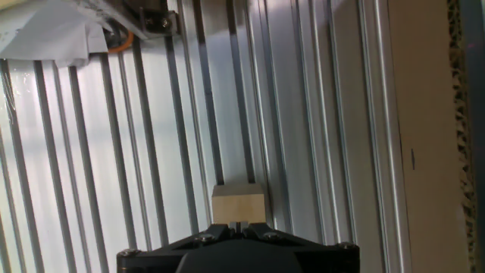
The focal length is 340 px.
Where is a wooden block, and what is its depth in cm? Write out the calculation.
Location: (238, 198)
Opposite edges: (212, 204), (264, 202)
Size in pixels = √((264 − 212)² + (204 − 202)²) = 52 px
Actual size ≈ 5.7 cm
Distance from the camera = focal length × actual size / size in pixels = 340 × 5.7 / 52 = 37.3 cm
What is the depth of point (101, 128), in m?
0.425
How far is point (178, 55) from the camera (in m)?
0.422
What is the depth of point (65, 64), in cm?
40.0
